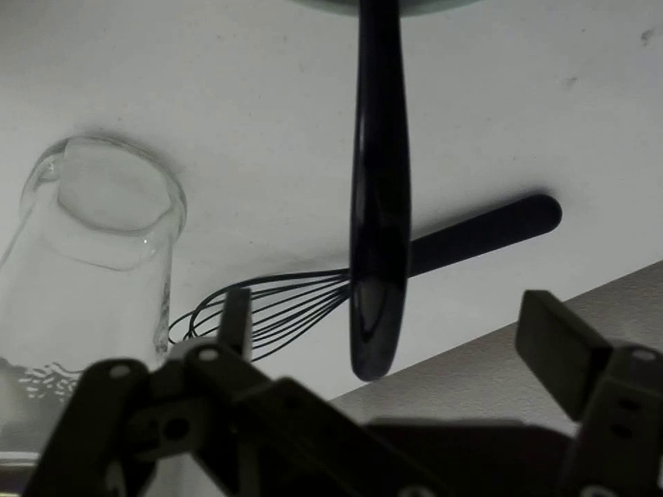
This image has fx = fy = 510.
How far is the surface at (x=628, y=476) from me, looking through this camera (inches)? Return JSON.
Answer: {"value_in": 3.0}
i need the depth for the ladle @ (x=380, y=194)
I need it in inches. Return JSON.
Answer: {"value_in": 4.7}
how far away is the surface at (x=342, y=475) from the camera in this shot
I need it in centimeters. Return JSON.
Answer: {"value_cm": 7.3}
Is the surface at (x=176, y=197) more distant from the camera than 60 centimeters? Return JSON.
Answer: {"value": false}
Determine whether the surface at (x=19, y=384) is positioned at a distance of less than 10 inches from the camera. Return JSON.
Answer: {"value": true}
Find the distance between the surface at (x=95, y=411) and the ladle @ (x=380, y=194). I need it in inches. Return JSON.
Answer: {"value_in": 3.0}
